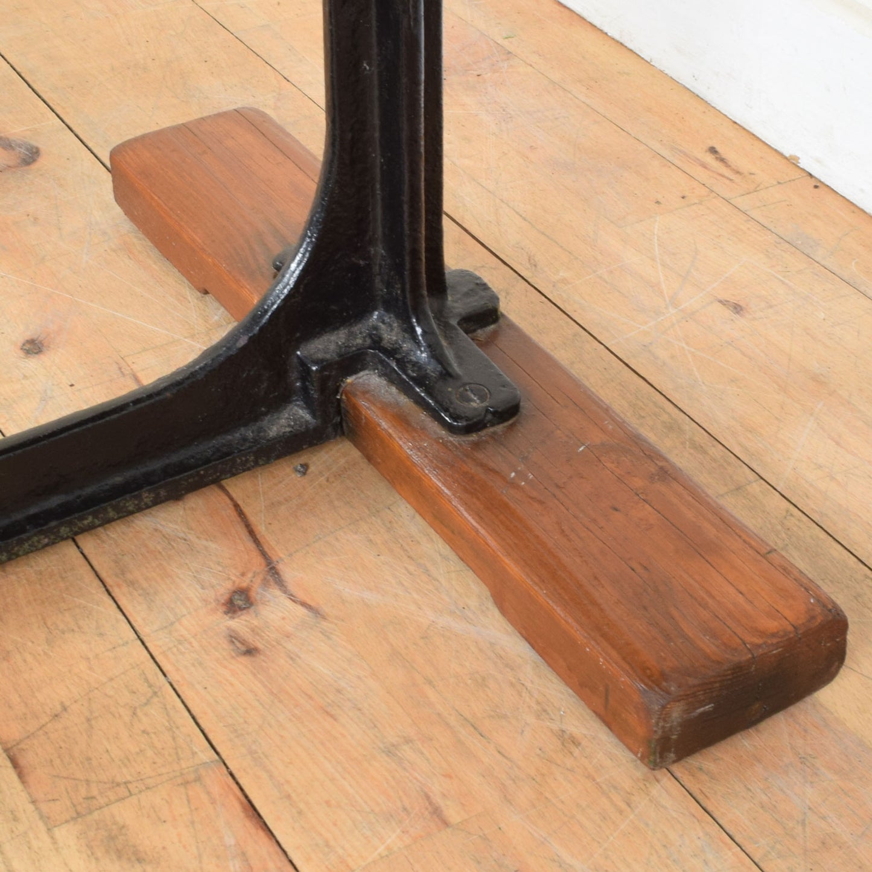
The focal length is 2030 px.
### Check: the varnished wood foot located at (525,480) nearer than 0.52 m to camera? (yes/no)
No.

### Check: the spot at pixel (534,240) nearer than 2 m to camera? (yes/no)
Yes.

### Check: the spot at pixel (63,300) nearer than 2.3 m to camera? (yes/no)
Yes.

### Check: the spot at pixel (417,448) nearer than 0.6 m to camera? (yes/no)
No.

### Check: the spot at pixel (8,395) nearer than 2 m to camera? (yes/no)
Yes.

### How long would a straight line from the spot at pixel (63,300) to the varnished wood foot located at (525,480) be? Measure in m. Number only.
0.32

